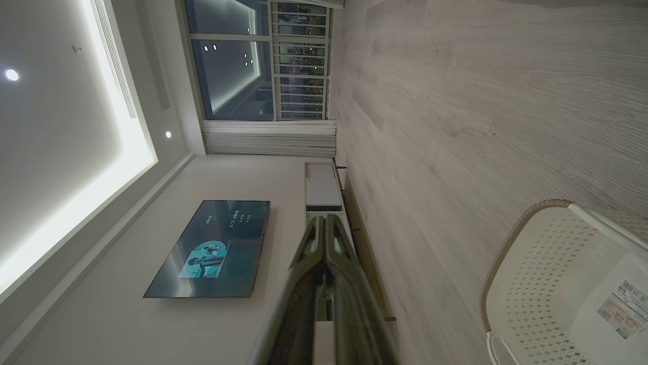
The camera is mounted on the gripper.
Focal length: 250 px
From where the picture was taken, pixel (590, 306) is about 42 cm away.
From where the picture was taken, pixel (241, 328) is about 161 cm away.
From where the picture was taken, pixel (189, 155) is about 402 cm away.
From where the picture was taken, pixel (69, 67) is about 245 cm away.
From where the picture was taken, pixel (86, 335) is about 154 cm away.
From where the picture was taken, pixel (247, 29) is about 387 cm away.
